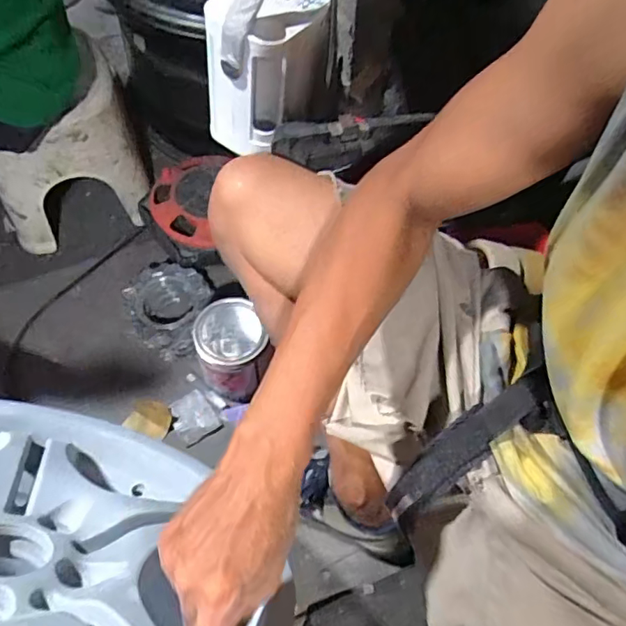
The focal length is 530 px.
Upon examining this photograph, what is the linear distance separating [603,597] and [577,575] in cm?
1.8

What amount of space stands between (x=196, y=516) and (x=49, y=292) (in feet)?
2.139

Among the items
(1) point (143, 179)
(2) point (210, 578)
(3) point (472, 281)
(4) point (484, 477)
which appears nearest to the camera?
(2) point (210, 578)

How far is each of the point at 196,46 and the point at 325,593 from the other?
0.742 meters

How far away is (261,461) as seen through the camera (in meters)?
0.348

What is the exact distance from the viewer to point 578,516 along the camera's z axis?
368mm

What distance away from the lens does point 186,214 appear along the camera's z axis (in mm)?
839

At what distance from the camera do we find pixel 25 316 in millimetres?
835

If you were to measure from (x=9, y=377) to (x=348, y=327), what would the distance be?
581mm

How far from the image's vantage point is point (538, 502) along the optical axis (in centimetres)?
38.0

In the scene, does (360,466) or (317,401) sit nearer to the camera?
(317,401)

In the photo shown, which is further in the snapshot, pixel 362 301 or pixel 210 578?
pixel 362 301

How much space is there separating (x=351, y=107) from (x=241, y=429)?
394 mm

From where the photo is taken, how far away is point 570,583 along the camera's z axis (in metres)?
0.361

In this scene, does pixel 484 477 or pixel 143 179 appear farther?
pixel 143 179

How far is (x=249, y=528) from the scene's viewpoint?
0.328 meters

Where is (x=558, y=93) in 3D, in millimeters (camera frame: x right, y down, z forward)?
(126, -113, 273)

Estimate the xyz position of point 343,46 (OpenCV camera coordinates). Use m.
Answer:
(0.031, -0.272, 0.540)

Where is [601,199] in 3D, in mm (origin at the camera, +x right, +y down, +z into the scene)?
(154, -61, 283)

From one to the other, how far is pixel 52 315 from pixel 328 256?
598 mm

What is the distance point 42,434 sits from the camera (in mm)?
602

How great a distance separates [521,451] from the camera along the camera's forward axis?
0.398 metres

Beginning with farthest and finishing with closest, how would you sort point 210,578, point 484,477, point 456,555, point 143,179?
1. point 143,179
2. point 456,555
3. point 484,477
4. point 210,578
